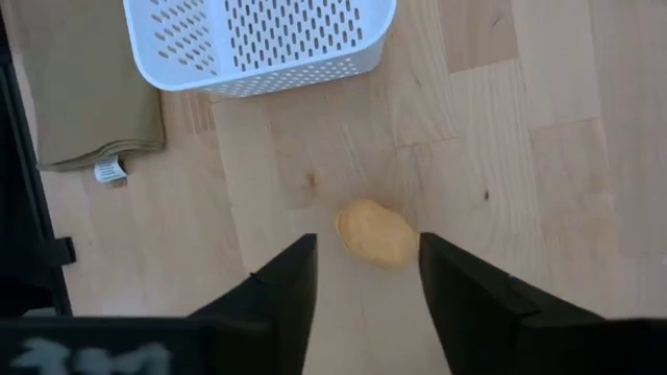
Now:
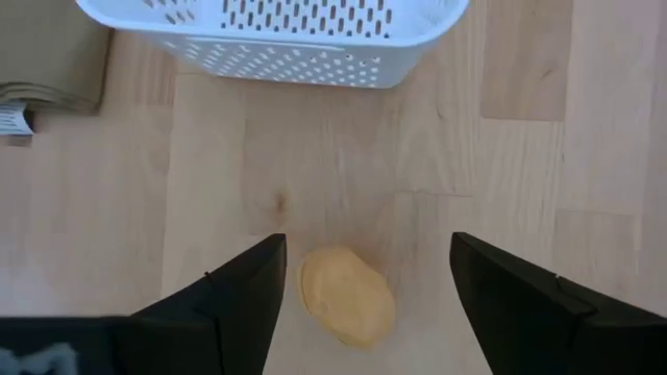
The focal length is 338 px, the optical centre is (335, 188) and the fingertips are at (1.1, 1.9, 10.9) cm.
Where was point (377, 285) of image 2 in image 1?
[398, 223]
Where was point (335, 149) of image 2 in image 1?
[342, 128]
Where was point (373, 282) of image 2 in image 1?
[394, 221]
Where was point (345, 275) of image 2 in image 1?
[371, 220]
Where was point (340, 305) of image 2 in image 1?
[371, 241]
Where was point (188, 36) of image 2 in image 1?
[218, 83]
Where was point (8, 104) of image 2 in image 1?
[107, 159]
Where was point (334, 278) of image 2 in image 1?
[363, 224]
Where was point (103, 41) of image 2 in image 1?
[155, 94]
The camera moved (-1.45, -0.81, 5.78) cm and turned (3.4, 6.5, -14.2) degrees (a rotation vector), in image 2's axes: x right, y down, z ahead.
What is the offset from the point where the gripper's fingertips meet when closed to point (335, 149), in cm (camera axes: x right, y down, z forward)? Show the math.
Match in image 1: (342, 128)
Lens distortion: small
With the camera's turn undone = (342, 128) rotated by (-3.4, -6.5, 14.2) degrees = (316, 147)
Parallax in x = 316 - 335 = -19 px
Pixels from centre = 316 - 335 = -19 px
Depth = (focal length * move right - pixels from centre * move ahead) / parallax = (338 * (-1.45) - (-19) * 5.78) / (-19) = (-490.1 - (-109.82)) / (-19) = -380.28 / (-19) = 20.0 cm
Right of the camera = (x - centre x) * depth / focal length = (335 - 335) * 20.0 / 338 = 0.0 cm
Down from the camera = (y - centre y) * depth / focal length = (149 - 188) * 20.0 / 338 = -2.3 cm
From the fingertips = (right, down, depth) - fingertips = (0.0, -2.3, 20.0) - (1.1, 1.9, 10.9) = (-1.1, -4.2, 9.1) cm
Between the fingers? no
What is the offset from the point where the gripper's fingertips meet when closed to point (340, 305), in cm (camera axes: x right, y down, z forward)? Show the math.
Match in image 1: (371, 241)
Lens distortion: small
With the camera's turn undone = (371, 241) rotated by (-3.4, -6.5, 14.2) degrees = (316, 264)
Parallax in y = 264 - 305 = -41 px
Pixels from centre = 264 - 188 = 76 px
Depth = (focal length * move down - pixels from centre * move ahead) / parallax = (338 * (-0.81) - 76 * 5.78) / (-41) = (-273.78 - 439.28) / (-41) = -713.06 / (-41) = 17.4 cm
Right of the camera = (x - centre x) * depth / focal length = (340 - 335) * 17.4 / 338 = 0.3 cm
Down from the camera = (y - centre y) * depth / focal length = (305 - 188) * 17.4 / 338 = 6.0 cm
From the fingertips = (right, down, depth) - fingertips = (0.3, 6.0, 17.4) - (1.1, 1.9, 10.9) = (-0.8, 4.1, 6.5) cm
Between the fingers? no
